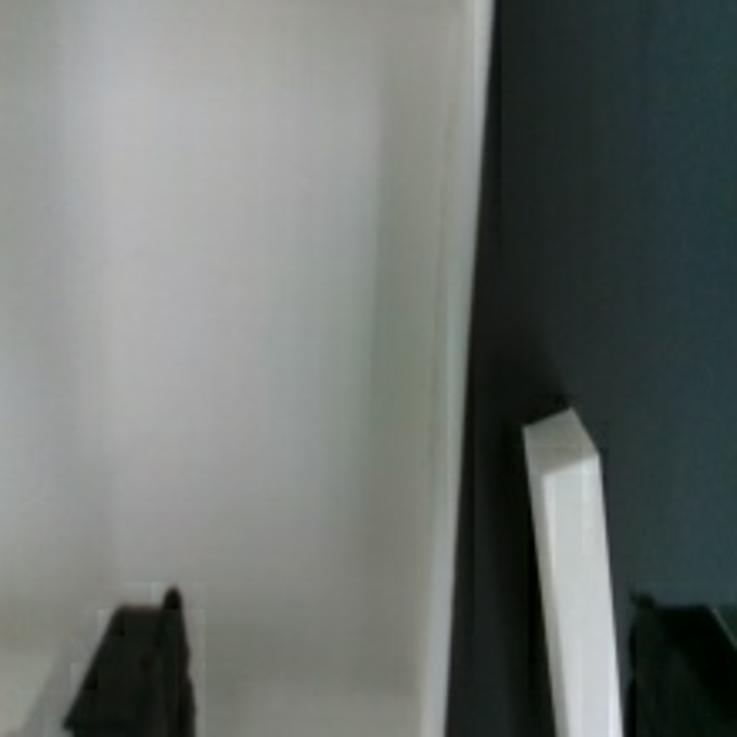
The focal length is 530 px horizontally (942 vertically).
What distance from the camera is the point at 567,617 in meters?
0.203

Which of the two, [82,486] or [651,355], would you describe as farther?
[651,355]

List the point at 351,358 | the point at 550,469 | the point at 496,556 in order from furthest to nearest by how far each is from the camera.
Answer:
the point at 496,556 → the point at 550,469 → the point at 351,358

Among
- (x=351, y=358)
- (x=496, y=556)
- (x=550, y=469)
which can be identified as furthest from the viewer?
(x=496, y=556)

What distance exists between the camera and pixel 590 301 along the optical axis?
0.215 m

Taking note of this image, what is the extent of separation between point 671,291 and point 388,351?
0.140 meters

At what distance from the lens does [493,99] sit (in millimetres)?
204

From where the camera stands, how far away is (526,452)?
0.728 feet

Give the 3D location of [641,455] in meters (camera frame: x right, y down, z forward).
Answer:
(0.115, 0.021, 0.224)

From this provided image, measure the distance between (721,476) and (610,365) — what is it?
0.056 m

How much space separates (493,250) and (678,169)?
72 millimetres

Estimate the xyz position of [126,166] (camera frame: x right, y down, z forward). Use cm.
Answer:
(-6.1, -2.9, 13.4)

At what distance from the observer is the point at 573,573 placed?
0.200 metres

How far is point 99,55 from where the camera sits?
0.432 feet

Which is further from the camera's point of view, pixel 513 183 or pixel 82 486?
pixel 513 183

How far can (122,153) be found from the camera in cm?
13.4

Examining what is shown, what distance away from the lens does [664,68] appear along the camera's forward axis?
20.0cm

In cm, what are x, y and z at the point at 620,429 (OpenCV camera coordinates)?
(10.5, 1.4, 22.2)

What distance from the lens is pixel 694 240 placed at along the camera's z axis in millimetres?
210

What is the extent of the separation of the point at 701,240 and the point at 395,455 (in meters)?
0.149

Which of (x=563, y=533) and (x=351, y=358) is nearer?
(x=351, y=358)

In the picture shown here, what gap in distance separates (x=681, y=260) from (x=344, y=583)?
0.157 meters
